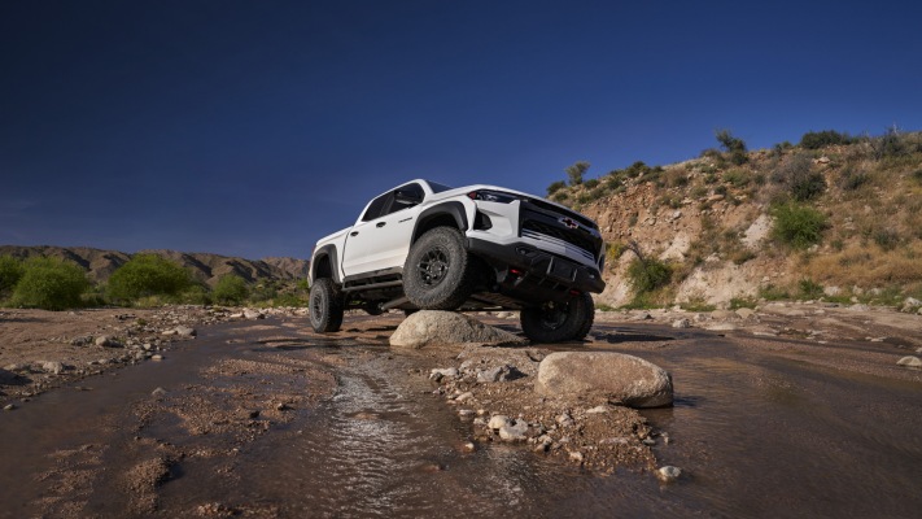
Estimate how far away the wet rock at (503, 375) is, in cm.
367.4
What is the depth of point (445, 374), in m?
3.877
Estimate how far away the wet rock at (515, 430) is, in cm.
242.0
